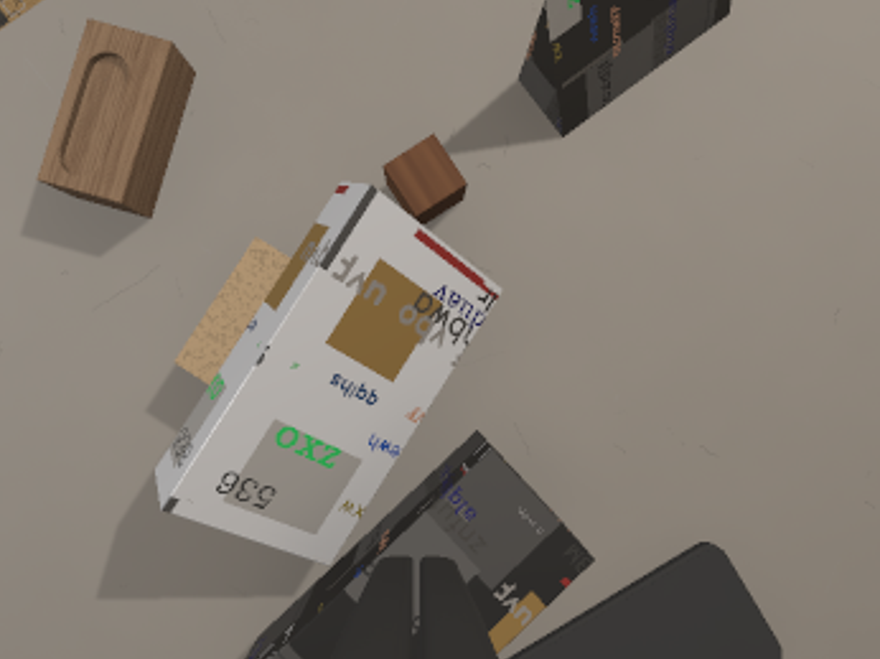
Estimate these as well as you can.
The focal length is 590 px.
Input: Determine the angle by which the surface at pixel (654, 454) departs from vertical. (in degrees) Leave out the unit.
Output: 90
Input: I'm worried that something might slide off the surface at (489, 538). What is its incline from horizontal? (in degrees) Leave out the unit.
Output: 0
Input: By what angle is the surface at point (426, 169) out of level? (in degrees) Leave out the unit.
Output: 0
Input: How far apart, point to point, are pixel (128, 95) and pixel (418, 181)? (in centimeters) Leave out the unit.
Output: 14.8
